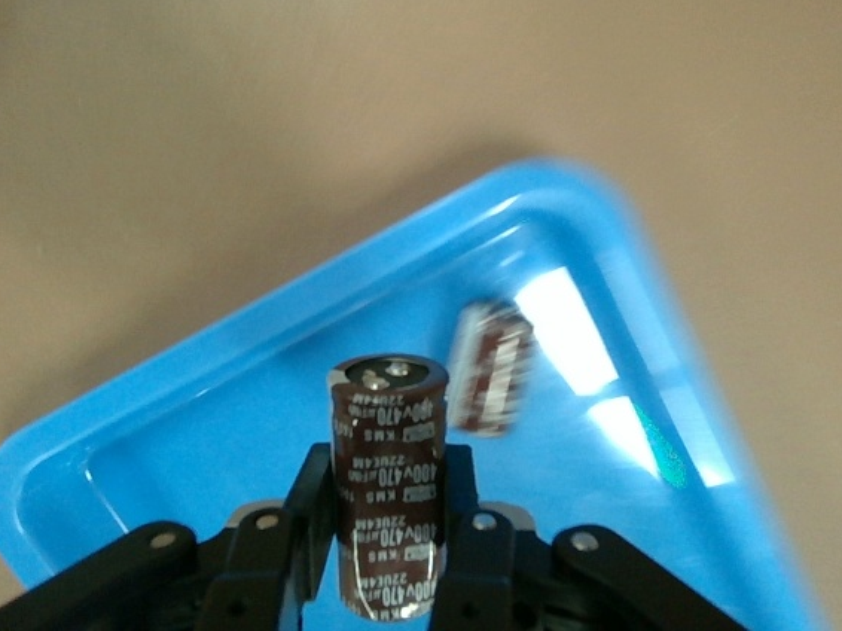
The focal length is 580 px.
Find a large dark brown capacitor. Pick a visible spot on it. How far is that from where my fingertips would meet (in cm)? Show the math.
Where the fingertips would meet: pixel (389, 498), depth ≈ 16.4 cm
Large dark brown capacitor: pixel (389, 426), depth ≈ 12.8 cm
Ahead = object depth − fingertip depth = 12.8 − 16.4 = -3.6 cm
Right of the fingertips ≈ 0.2 cm
Down from the fingertips ≈ -3.0 cm
Distance = √(ahead² + right² + down²) = √((-3.6)² + 0.2² + (-3.0)²) = 4.7 cm
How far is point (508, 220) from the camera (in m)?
0.212
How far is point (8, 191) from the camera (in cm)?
21.8
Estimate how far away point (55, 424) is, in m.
0.202
